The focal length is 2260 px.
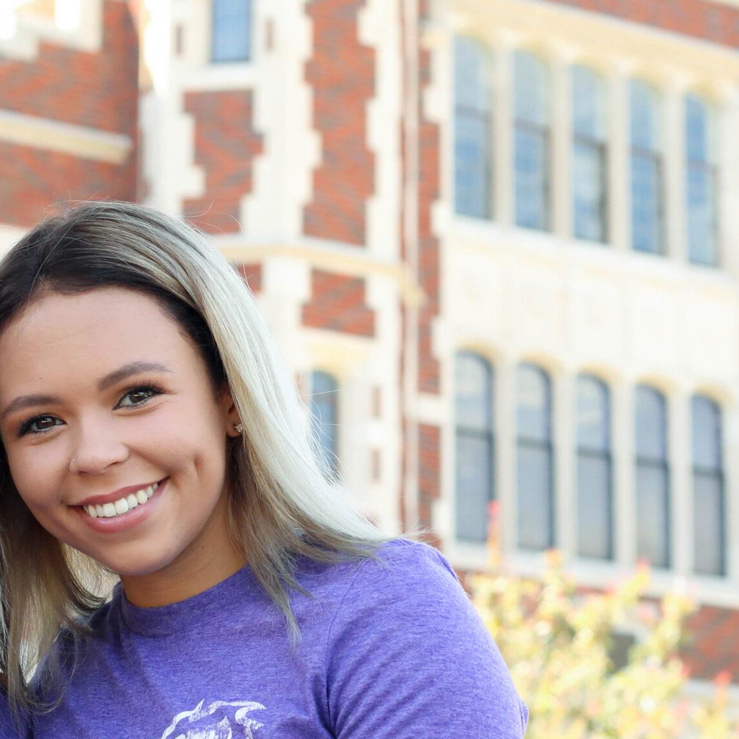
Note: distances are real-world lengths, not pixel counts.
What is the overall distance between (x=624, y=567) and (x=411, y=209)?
11.3 ft

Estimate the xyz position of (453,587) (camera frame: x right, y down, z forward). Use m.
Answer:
(0.09, 0.24, 2.52)

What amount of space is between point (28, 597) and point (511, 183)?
1616cm

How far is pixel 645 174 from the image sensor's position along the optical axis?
1978 cm

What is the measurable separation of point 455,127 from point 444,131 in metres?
0.33

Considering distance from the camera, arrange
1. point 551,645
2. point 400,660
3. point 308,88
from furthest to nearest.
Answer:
point 308,88 > point 551,645 > point 400,660

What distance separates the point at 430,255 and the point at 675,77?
3257 mm

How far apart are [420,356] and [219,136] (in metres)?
2.53

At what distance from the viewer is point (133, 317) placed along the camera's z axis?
2.59m

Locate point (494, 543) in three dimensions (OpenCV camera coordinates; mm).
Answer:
(738, 1031, 13471)

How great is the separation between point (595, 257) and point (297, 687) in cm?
1679

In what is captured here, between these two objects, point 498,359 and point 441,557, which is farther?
point 498,359

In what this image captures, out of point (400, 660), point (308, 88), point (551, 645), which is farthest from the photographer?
point (308, 88)

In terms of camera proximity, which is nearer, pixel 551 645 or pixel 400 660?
pixel 400 660

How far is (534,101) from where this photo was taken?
19201mm

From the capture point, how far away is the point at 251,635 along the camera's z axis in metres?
2.54

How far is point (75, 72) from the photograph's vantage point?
16701mm

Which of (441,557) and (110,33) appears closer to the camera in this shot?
(441,557)

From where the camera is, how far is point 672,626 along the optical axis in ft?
43.5

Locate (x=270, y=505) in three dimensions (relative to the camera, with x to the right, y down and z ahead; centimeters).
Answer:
(-11, 16, 261)

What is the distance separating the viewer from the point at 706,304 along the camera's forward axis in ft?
64.4

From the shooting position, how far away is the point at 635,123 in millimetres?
19795

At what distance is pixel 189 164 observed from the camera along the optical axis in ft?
53.7
